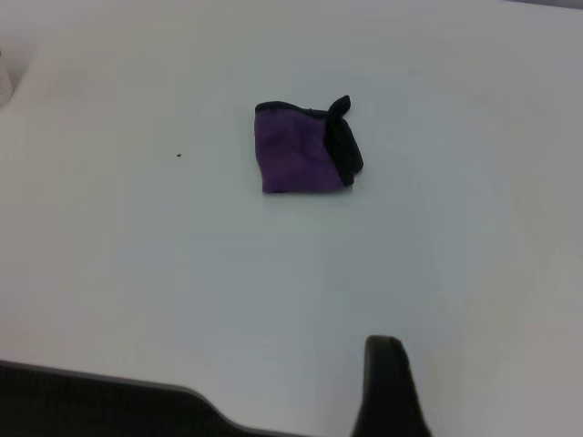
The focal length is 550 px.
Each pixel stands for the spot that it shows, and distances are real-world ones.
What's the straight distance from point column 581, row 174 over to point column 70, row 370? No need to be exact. 532mm
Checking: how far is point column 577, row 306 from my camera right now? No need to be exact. 504mm
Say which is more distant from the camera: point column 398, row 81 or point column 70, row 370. point column 398, row 81
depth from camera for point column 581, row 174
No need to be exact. 582mm
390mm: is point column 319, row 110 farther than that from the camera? yes
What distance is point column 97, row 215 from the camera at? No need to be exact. 556mm
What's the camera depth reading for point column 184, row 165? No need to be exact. 589mm
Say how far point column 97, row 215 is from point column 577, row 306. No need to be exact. 462mm
